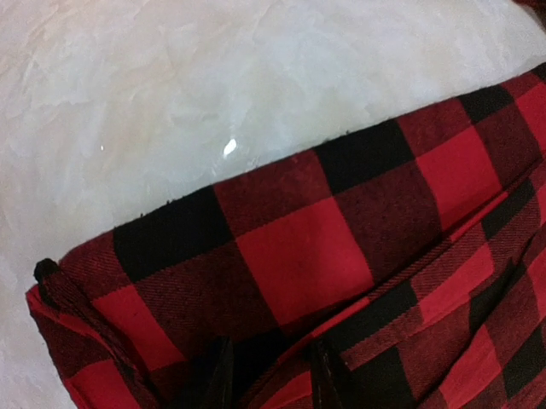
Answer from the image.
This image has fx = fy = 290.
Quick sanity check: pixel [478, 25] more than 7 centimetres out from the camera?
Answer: Yes
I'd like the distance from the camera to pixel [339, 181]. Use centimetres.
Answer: 10.4 centimetres
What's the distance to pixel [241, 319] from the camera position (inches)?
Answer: 3.8 inches
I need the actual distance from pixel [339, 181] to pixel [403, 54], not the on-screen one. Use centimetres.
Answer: 7.4 centimetres
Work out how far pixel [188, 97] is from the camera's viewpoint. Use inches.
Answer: 4.3 inches
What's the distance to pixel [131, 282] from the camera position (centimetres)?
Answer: 8.7 centimetres
